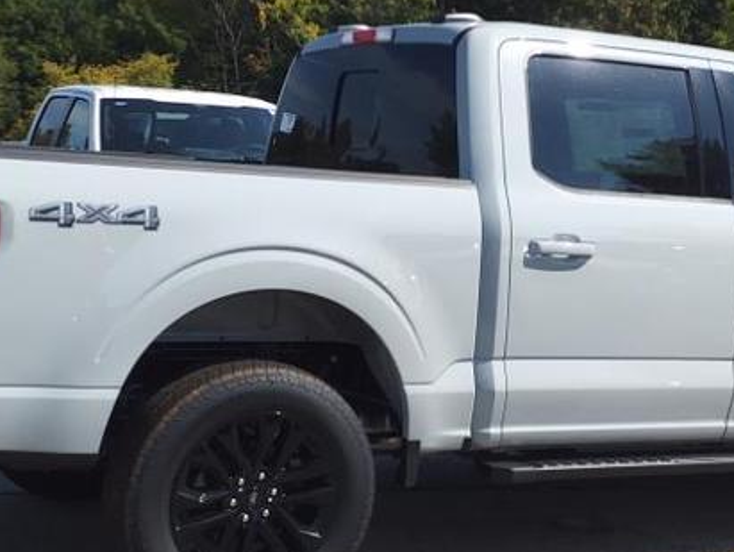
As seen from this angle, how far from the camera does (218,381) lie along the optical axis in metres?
4.75

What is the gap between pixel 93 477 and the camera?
20.4ft

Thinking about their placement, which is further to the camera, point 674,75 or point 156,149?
point 156,149

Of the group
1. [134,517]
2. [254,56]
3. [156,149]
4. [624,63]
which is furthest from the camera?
[254,56]

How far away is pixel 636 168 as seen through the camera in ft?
18.0

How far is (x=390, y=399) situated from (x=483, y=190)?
0.81 m

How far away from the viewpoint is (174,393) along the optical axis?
186 inches

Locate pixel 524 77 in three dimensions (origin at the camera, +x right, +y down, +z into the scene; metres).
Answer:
(0.58, -0.73, 5.34)

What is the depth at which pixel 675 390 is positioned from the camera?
17.9 ft

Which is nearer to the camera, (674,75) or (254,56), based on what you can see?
(674,75)

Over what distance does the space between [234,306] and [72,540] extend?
61.8 inches

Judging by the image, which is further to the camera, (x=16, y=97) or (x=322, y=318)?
(x=16, y=97)

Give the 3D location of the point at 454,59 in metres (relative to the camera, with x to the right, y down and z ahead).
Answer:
(0.32, -0.80, 5.37)

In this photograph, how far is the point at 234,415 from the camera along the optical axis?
4750 millimetres

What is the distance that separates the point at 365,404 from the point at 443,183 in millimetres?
903

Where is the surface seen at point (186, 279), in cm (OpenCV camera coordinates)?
(-57, 1, 466)

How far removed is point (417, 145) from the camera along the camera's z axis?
18.1 ft

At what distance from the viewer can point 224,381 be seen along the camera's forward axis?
4.75m

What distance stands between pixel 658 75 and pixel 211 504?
2375mm

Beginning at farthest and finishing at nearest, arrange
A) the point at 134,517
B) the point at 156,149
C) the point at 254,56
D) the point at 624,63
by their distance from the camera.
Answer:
the point at 254,56 → the point at 156,149 → the point at 624,63 → the point at 134,517

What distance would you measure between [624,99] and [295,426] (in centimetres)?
182

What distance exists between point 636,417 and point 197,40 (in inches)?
2005

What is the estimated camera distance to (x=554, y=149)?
533cm
